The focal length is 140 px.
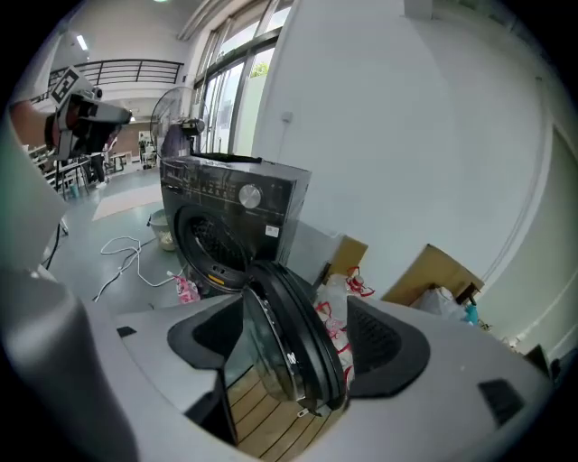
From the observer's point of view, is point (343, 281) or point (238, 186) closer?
point (238, 186)

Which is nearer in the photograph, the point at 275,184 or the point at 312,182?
the point at 275,184

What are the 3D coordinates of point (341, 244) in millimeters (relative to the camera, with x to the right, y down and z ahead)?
(396, 123, 1028)

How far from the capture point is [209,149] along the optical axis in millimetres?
2285

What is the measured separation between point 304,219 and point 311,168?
43.5cm

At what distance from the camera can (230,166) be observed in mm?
369

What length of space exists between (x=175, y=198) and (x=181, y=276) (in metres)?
0.756

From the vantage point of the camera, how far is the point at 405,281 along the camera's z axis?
806mm

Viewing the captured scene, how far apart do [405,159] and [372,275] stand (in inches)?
34.24

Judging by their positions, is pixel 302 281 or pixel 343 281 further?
pixel 302 281

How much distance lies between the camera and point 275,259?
46.3cm

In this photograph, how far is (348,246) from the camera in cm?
99.8

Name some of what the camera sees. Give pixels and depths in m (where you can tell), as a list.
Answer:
- door (289, 344)
- machine (230, 203): 0.384 m

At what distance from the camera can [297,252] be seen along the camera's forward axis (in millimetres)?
1071

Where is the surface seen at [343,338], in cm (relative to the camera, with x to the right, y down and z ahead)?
(20.7, 43.4, 43.4)

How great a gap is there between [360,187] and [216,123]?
2.860 meters

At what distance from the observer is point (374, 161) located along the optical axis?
744 mm

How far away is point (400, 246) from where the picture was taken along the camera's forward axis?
794 millimetres
